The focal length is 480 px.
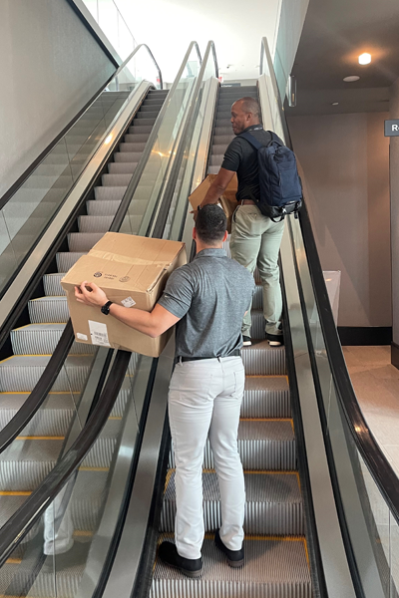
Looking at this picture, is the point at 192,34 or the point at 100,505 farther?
the point at 192,34

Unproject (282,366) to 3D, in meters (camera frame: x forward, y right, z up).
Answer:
(3.60, 0.62, -0.51)

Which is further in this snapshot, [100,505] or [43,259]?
[43,259]

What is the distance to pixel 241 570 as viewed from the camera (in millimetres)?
2389

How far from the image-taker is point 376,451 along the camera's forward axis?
1.84 metres

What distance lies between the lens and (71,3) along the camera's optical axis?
7699mm

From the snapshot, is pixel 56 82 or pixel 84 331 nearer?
pixel 84 331

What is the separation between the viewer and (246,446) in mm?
2977

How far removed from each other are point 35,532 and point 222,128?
708 cm

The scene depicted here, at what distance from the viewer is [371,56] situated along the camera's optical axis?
662cm

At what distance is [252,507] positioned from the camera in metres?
2.66

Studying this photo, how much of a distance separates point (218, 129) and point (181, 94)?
1019mm

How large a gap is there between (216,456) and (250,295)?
80cm

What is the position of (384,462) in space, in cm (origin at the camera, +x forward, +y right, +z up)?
(178, 69, -61)

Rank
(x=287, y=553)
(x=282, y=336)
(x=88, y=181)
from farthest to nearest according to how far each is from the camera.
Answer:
(x=88, y=181) > (x=282, y=336) > (x=287, y=553)

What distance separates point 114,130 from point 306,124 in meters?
4.11

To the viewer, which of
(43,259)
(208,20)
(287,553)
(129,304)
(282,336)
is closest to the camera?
(129,304)

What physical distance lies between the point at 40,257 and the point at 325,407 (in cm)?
345

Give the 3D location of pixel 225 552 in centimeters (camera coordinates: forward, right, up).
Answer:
(242, 13, -128)

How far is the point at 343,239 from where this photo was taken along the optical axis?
970cm

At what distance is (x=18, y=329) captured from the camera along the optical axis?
4.29 meters

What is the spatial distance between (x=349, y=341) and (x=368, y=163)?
3569mm

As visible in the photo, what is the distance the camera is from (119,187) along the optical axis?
6312mm
